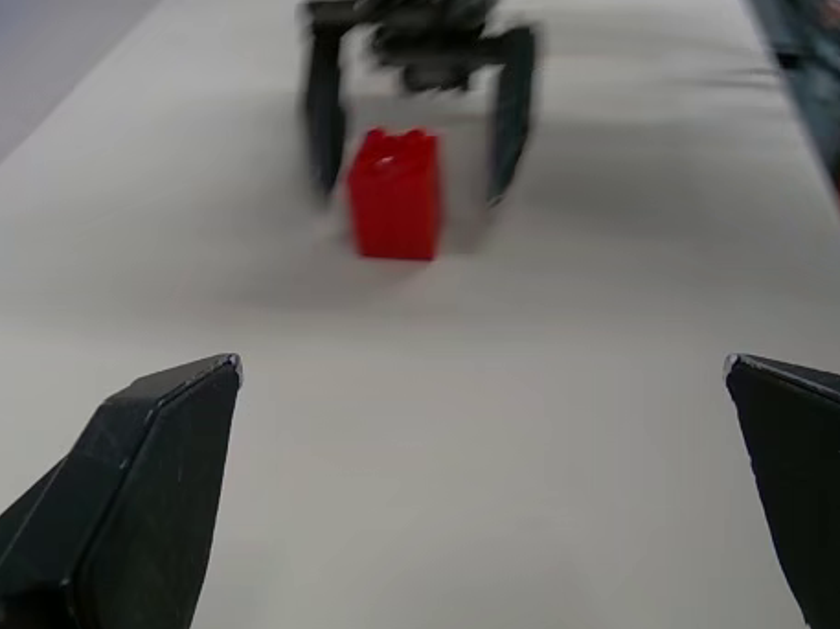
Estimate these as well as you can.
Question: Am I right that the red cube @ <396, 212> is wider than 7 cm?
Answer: No

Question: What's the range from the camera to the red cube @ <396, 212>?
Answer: About 10.4 in

